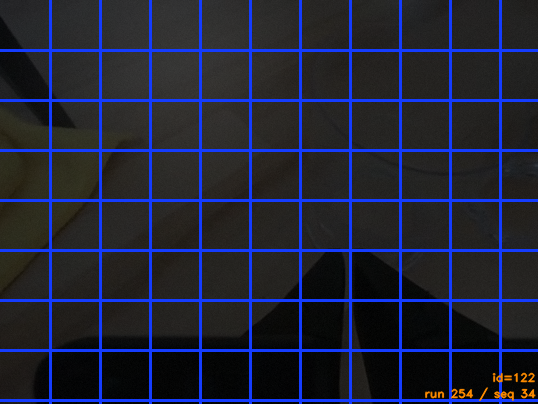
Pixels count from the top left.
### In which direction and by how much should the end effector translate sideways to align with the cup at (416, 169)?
right 43mm

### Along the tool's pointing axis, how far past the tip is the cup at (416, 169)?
94mm

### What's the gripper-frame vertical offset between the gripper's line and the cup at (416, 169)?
up 7mm

